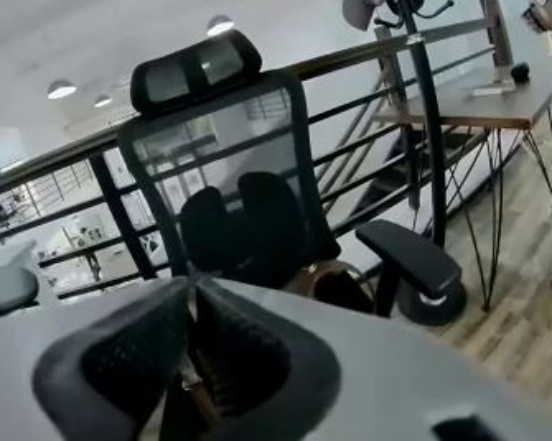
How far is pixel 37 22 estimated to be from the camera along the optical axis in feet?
5.823

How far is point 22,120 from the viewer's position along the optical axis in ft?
9.817

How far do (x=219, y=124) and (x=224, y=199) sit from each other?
0.197 m

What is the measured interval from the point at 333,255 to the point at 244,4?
4.774m

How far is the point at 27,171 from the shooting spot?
1.857 ft

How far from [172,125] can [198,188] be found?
181mm

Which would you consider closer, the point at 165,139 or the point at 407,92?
the point at 165,139

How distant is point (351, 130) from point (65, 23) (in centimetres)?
458.6

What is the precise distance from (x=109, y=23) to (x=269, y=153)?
4.456 m

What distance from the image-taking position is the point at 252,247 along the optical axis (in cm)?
66.6

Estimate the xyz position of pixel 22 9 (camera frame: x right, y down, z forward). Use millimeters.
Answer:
(-3391, -2888, 1413)

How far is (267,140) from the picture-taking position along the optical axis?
61.6cm

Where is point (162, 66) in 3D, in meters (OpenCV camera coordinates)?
(-0.282, -0.404, 0.521)

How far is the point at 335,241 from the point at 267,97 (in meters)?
0.414

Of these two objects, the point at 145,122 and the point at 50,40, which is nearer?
the point at 145,122

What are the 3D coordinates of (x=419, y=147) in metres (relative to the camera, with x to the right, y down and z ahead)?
(0.756, -0.336, 1.257)

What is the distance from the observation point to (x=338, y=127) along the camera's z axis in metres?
2.803

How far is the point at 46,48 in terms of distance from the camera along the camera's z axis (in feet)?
7.456

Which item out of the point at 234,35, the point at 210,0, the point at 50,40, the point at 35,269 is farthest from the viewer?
the point at 210,0

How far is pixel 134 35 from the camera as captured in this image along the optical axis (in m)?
3.033

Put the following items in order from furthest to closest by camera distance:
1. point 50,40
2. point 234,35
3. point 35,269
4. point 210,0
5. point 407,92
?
point 210,0 > point 50,40 > point 407,92 > point 35,269 > point 234,35

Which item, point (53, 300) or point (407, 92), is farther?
point (407, 92)

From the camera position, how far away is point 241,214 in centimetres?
64.2
